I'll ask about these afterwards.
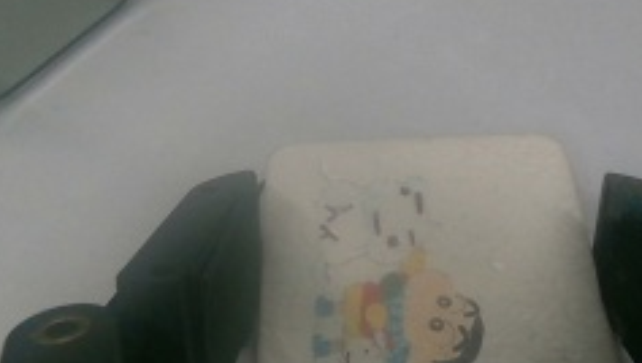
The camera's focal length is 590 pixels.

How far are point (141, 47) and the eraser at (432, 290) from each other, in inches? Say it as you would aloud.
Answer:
four inches
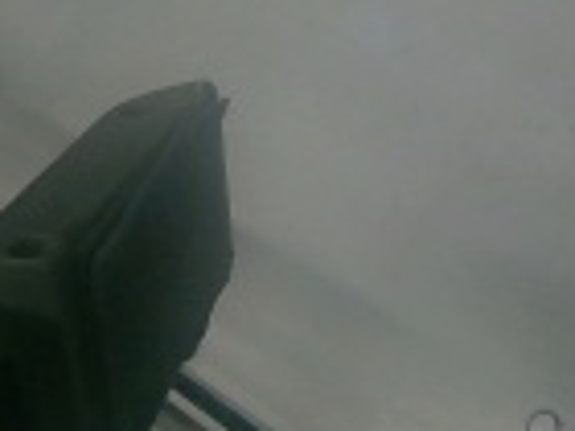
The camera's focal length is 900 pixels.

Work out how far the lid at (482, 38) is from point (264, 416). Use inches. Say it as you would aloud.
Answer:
three inches
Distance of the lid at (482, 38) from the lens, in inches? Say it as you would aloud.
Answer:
six inches
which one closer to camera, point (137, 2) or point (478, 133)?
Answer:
point (478, 133)
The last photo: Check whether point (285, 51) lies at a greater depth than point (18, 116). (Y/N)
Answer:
N
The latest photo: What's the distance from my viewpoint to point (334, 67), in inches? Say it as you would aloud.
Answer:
six inches
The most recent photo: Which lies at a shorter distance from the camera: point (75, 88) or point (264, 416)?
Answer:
point (264, 416)
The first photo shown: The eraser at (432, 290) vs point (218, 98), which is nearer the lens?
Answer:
the eraser at (432, 290)
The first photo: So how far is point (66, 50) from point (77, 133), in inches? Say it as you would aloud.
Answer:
one inch
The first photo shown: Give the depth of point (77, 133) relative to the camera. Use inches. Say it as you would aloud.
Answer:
five inches
